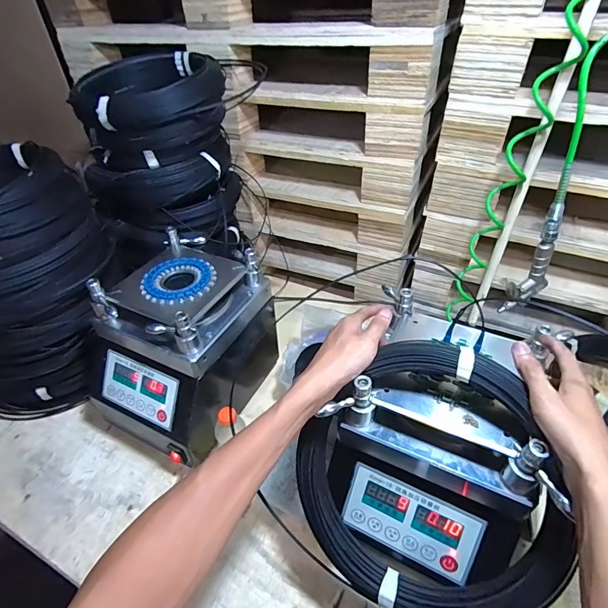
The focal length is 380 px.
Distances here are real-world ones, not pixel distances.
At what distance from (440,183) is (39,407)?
37.22 inches

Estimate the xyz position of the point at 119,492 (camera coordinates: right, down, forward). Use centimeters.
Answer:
(-31.3, 32.1, 64.6)

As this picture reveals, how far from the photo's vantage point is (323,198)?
1021 millimetres

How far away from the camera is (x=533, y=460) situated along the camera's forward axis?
367 millimetres

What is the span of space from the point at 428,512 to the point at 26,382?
0.72 metres

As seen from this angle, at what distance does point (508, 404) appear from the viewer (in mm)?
385

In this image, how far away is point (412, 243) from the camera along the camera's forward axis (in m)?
1.11

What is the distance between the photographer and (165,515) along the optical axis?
1.059 feet

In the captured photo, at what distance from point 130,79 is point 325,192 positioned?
1.744 feet

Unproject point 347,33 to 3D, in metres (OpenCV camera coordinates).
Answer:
(0.085, -0.537, 0.753)

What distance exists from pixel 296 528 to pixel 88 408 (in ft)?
1.56

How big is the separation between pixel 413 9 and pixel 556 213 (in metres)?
0.45

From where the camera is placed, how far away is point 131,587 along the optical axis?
294 millimetres

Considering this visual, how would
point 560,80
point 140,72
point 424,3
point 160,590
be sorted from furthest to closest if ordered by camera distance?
point 140,72 > point 424,3 > point 560,80 > point 160,590

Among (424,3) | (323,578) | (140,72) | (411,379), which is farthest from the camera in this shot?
(140,72)

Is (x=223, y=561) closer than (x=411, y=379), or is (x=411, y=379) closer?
(x=411, y=379)

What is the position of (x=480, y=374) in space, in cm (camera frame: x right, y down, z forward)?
(18.3, 7.3, 39.4)

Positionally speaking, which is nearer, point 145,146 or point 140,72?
point 145,146

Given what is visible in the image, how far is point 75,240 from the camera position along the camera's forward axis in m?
0.67

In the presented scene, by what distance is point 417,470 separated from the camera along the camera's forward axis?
0.54 m

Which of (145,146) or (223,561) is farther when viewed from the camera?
(145,146)

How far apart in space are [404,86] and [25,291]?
0.79 m

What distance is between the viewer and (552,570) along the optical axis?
370mm
